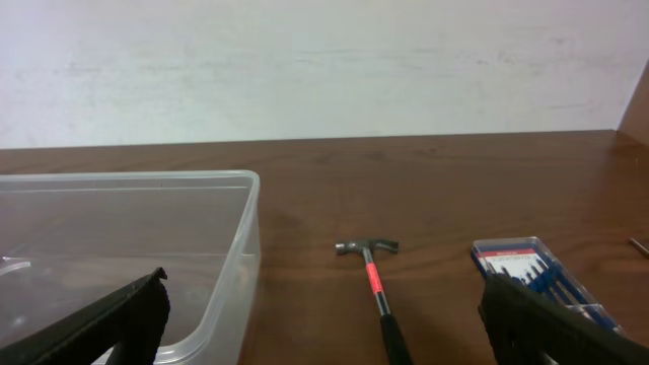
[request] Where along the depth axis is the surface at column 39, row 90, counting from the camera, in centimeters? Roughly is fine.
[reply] 57 cm
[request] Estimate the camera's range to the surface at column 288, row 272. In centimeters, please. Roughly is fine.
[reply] 33 cm
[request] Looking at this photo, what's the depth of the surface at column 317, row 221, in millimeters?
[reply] 399 mm
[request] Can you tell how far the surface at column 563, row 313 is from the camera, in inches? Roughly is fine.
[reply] 3 in
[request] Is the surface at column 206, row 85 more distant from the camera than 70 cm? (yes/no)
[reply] no
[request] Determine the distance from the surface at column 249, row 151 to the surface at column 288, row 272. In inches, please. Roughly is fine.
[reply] 12 in
